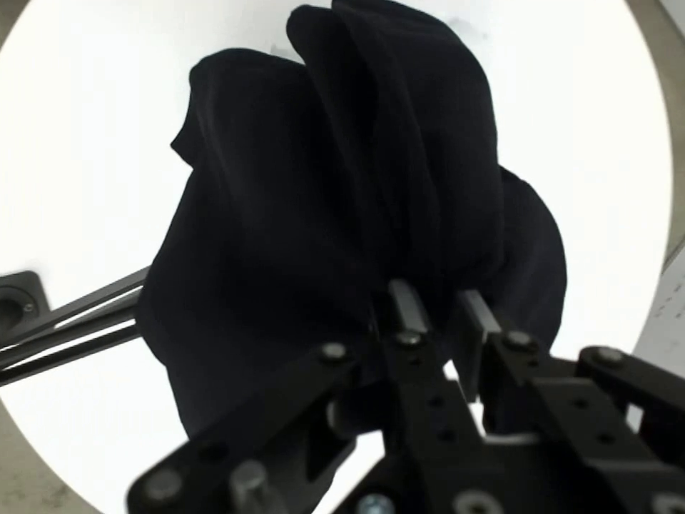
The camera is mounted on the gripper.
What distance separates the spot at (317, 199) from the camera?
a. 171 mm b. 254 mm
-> a
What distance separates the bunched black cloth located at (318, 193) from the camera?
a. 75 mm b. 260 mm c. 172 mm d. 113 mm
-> c
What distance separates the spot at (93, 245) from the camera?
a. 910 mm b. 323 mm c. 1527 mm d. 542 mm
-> d
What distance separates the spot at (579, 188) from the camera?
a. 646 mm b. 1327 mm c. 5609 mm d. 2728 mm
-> a
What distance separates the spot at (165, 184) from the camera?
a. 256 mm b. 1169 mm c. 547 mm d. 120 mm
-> c
